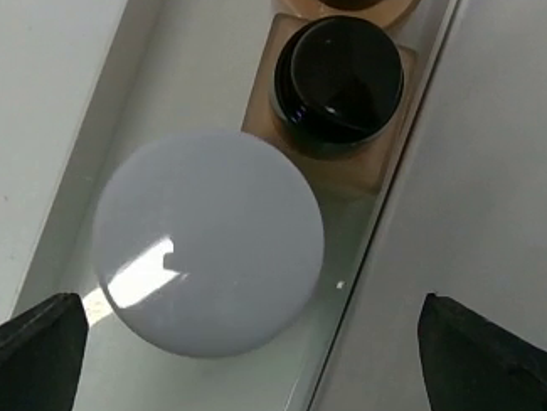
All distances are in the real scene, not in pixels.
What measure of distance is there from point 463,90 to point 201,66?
80 mm

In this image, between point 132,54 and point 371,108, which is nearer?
point 371,108

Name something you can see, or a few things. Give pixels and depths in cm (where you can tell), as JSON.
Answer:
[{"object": "pale round-capped bottle", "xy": [206, 243]}, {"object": "black-capped tan bottle", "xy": [339, 88], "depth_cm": 10.7}]

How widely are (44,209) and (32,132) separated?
0.024m

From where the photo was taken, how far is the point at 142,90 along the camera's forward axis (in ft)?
0.658

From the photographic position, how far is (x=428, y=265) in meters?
0.203

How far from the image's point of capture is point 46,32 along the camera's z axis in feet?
0.660

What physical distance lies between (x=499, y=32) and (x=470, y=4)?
0.012m

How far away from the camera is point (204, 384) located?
0.197 m

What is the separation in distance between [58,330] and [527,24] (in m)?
0.163

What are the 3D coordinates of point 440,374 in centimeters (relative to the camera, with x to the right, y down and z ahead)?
(3.4, 3.5, 13.6)

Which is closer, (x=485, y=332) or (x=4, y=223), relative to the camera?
(x=485, y=332)

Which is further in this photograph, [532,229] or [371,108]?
[532,229]

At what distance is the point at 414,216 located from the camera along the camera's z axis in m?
0.204

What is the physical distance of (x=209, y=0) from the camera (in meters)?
0.202

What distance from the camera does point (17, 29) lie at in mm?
201

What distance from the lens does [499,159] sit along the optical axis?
0.670 ft

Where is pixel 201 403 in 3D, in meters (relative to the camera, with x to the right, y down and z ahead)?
(-0.022, 0.059, 0.197)
